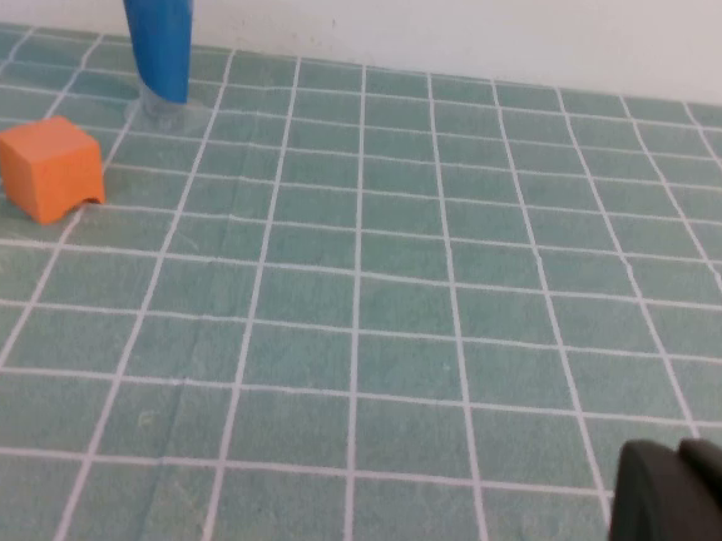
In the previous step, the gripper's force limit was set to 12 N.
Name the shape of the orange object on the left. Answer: The orange object is a cube.
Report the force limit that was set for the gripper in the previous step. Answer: The gripper's force limit was set to 12 N.
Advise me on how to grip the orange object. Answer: Line the jaws up with two opposite flat faces and close them evenly before lifting.
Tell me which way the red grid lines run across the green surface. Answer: The grid lines are white, not red.
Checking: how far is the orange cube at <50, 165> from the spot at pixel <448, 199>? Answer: 8.6 inches or so.
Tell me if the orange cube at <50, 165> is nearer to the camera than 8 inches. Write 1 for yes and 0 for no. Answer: 0
